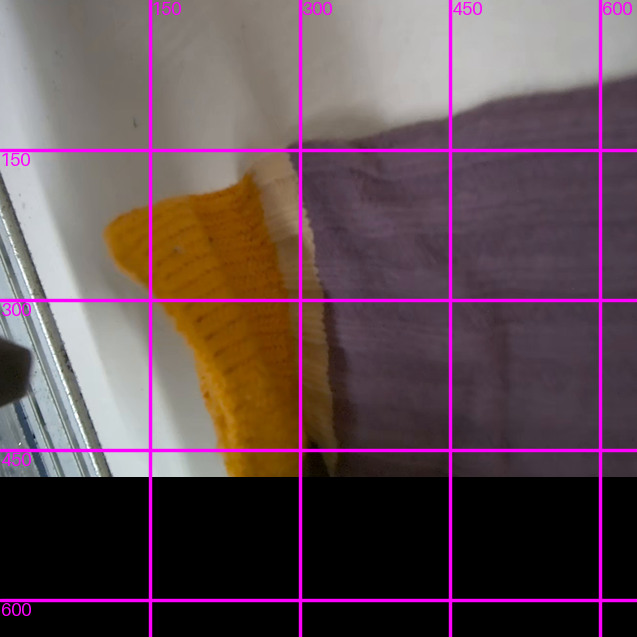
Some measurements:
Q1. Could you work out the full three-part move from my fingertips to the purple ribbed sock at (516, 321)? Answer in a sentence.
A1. Reaching the purple ribbed sock at (516, 321) means the fingers travel 4.4 centimetres right, 5.3 centimetres up and 1.1 centimetres back.

